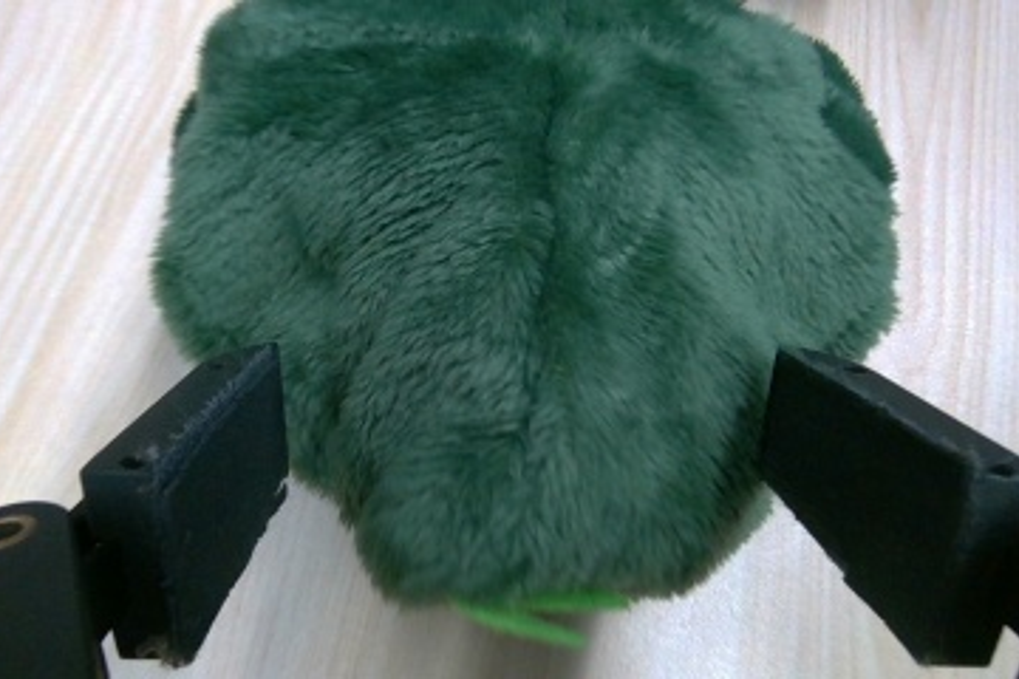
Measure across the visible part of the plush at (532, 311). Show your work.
Actual size ≈ 12.8 cm
Edges: (165, 311), (893, 311)
Apparent size = 893 − 165 = 728 px
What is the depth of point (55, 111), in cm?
18.0
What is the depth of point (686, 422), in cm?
9.5
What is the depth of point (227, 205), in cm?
11.0
